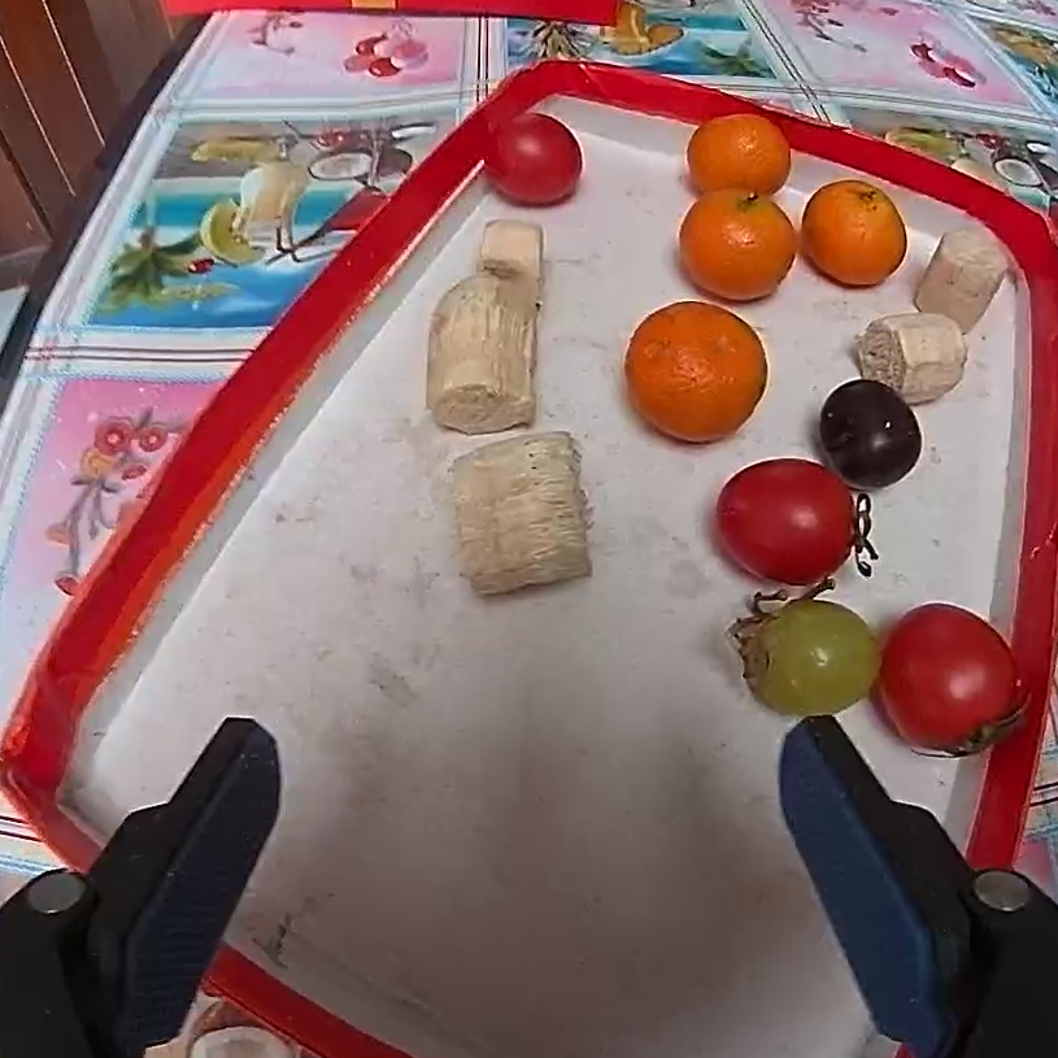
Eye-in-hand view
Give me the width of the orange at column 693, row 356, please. It measures about 35 mm.
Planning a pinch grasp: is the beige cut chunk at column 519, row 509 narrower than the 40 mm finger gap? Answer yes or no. Yes.
